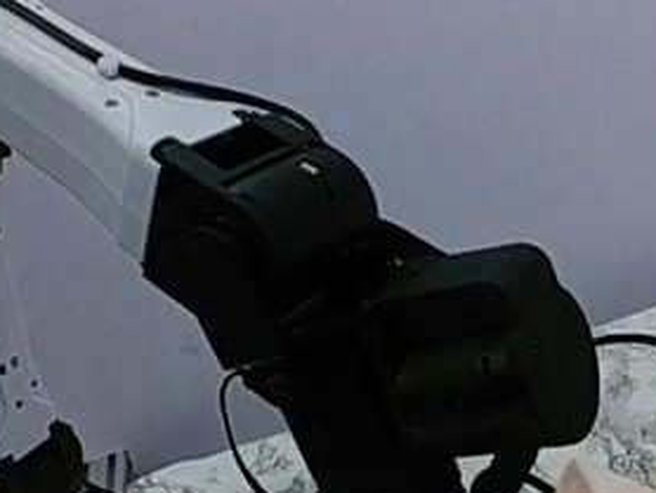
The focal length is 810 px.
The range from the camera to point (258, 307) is 11.4 in.
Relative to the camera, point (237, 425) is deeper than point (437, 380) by 21.2 in.
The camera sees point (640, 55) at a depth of 32.7 in.
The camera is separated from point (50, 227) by 29.3 in.
